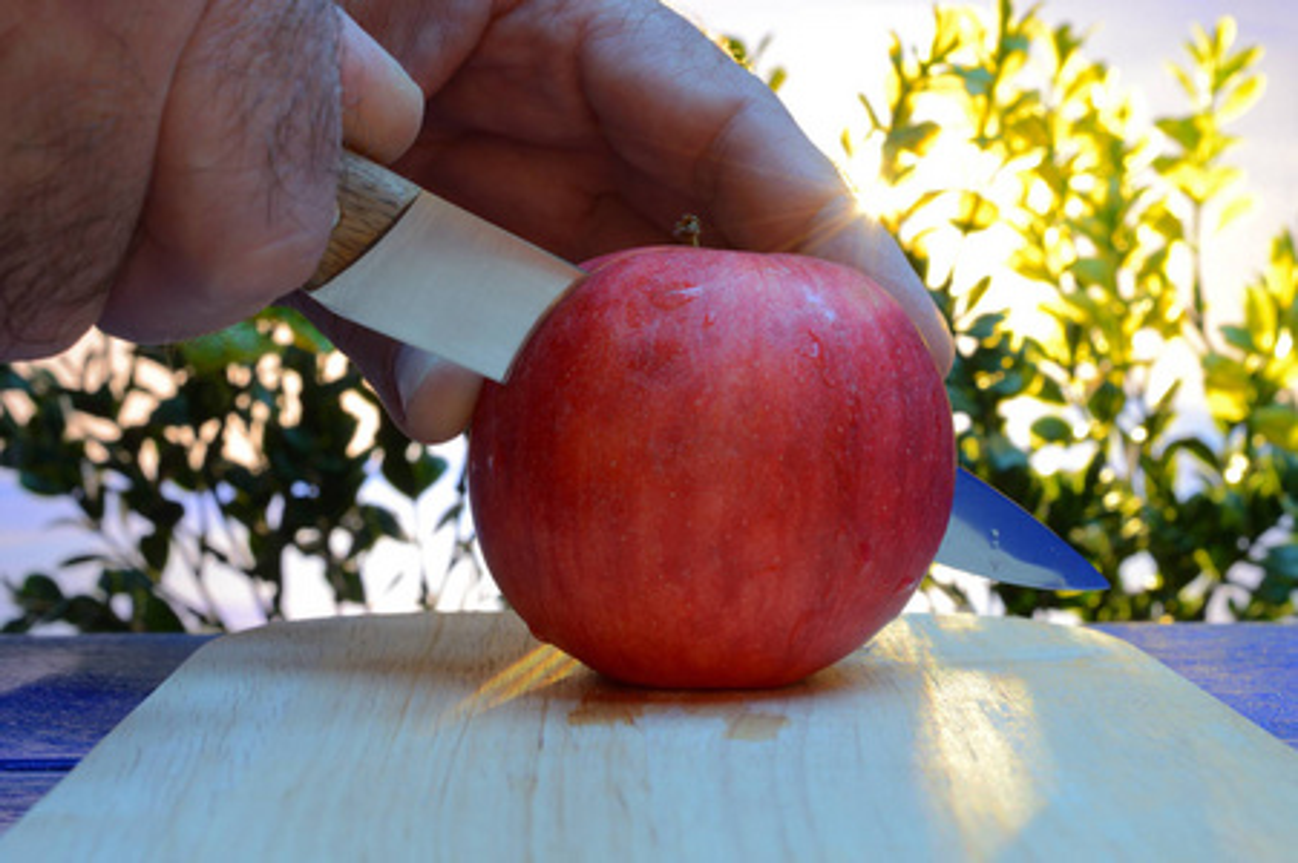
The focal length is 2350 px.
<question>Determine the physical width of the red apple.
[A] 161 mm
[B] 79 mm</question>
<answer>B</answer>
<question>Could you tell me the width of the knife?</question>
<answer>22 mm</answer>
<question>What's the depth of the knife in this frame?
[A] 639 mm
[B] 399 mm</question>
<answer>B</answer>
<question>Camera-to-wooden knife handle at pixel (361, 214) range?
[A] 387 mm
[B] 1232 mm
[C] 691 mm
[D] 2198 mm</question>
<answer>A</answer>
